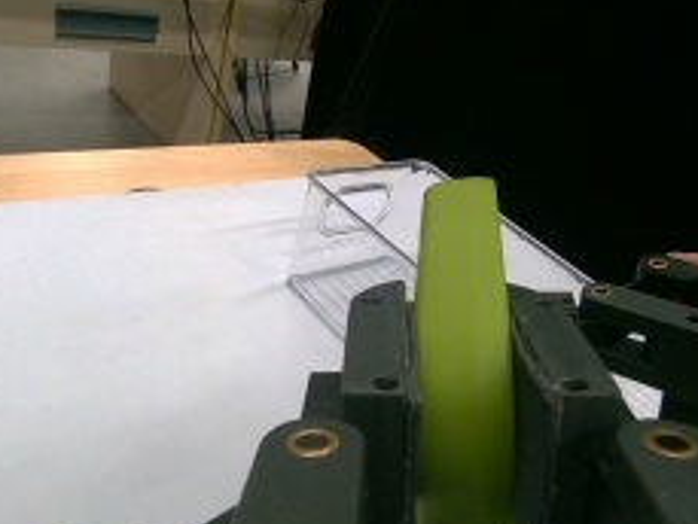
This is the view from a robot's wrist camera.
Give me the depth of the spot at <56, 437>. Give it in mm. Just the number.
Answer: 272
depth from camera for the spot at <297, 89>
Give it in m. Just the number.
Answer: 2.06
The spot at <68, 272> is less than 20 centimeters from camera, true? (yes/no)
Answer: no
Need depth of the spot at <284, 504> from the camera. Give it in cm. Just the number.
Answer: 6
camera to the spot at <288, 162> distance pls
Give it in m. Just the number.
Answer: 0.59
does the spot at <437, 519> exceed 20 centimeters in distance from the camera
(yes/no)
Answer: no
